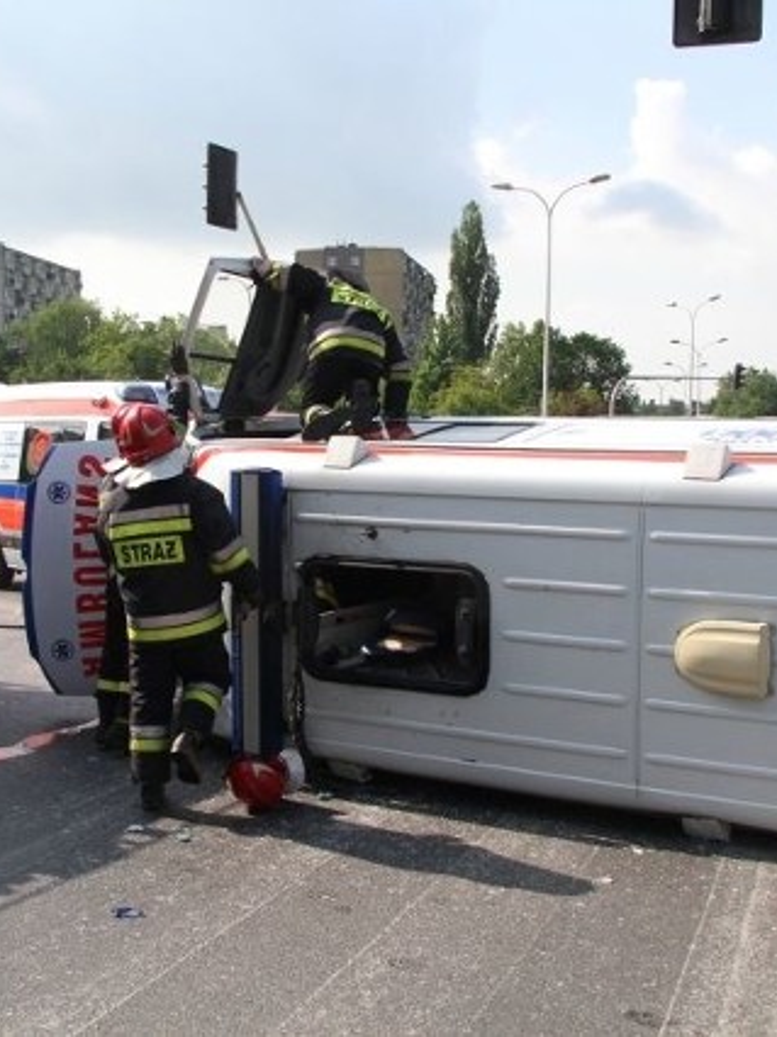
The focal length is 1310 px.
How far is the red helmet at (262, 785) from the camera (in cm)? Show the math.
Edges: (227, 783), (290, 783)
Real span ≈ 27.5 cm
Span in pixels = 290 - 227 = 63 px
Distance = focal length × real span / span in pixels = 1310 × 27.5 / 63 = 571.8 cm
